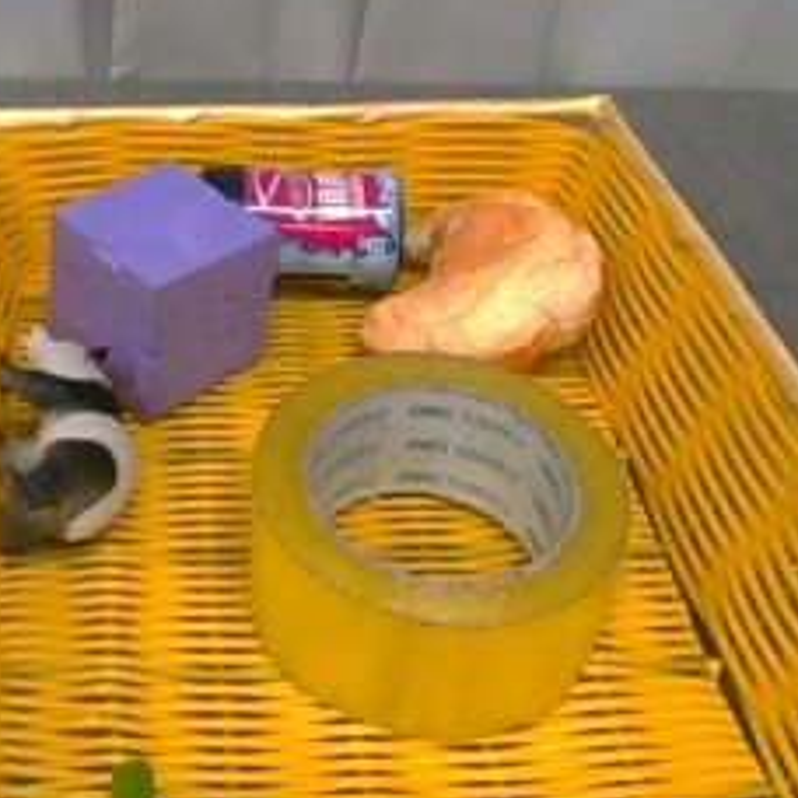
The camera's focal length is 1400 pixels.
I need the width of the tape. Answer in centimeters. Digits only.
10.0
